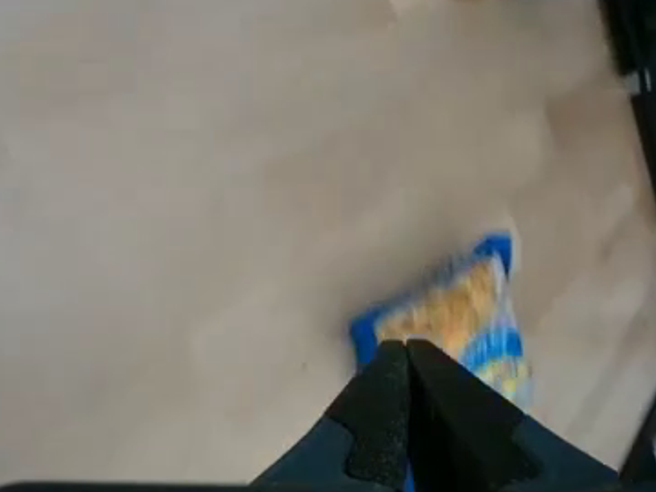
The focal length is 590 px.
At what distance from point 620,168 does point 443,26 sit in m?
0.30

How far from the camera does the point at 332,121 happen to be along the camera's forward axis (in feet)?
1.02

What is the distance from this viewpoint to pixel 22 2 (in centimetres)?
20.9

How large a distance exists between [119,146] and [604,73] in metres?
0.52

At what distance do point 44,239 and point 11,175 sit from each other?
0.077 feet

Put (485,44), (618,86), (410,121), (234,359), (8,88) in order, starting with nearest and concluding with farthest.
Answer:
(8,88) → (234,359) → (410,121) → (485,44) → (618,86)

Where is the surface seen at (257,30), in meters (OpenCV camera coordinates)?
(-0.033, -0.102, 0.281)

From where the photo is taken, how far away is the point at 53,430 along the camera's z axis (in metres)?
0.20

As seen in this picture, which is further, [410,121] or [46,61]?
[410,121]

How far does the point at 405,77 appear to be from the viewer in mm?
355

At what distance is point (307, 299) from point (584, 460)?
228 mm

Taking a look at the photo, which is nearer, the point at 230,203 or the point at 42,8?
the point at 42,8

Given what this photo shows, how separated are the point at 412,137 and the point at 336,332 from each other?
132 millimetres

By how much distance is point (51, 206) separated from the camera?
0.689 feet

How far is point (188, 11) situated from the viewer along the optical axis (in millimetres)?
256

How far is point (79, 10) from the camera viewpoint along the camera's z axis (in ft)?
0.73

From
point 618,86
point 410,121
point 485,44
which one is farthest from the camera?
point 618,86

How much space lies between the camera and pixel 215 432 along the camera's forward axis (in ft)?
0.81

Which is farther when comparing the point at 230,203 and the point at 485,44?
the point at 485,44

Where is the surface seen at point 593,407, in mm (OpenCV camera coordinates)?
(229, 139, 497)

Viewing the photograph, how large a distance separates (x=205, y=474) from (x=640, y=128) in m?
0.60

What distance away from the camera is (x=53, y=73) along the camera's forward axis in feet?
0.70

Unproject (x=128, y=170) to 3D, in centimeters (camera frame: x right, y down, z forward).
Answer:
(-7.7, -2.9, 23.0)
